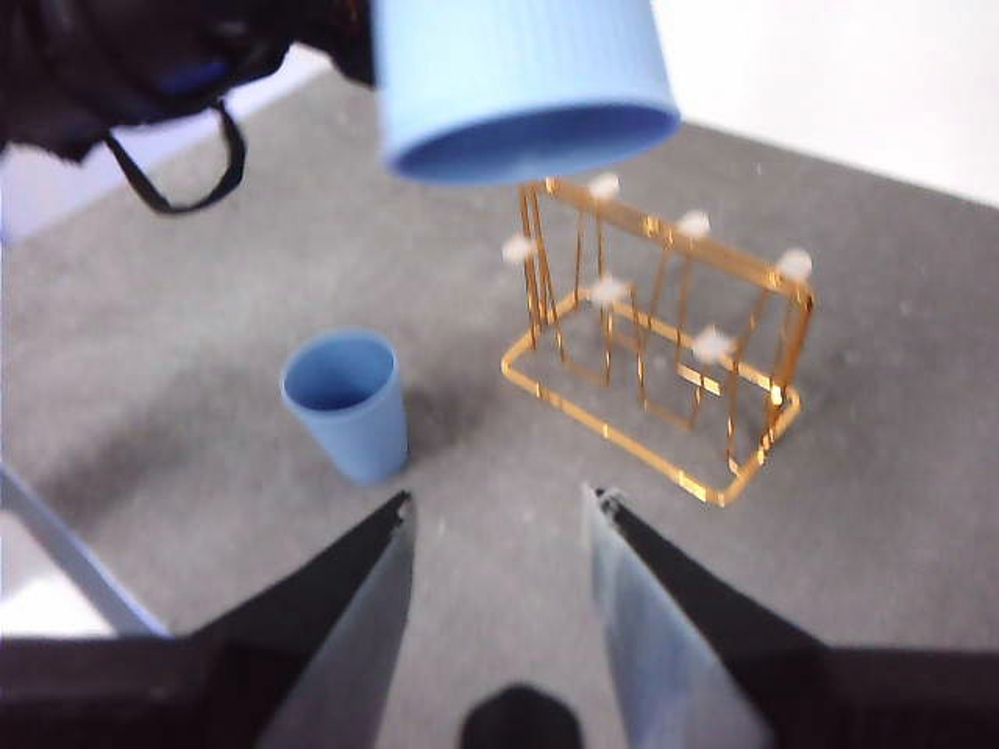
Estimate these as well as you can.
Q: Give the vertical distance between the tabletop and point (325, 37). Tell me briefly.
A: Its height is 35.6 cm.
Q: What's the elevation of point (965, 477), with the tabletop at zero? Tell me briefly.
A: Its height is 0.0 cm.
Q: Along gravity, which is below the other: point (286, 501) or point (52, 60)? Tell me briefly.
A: Point (286, 501) is lower.
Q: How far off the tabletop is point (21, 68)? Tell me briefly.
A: Its height is 36.9 cm.
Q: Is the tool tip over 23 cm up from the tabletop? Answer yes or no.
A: yes
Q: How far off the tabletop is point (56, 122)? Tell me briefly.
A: Its height is 34.6 cm.
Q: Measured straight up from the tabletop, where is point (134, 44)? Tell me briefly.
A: Its height is 37.3 cm.
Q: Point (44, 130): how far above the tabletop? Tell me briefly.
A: Its height is 34.3 cm.
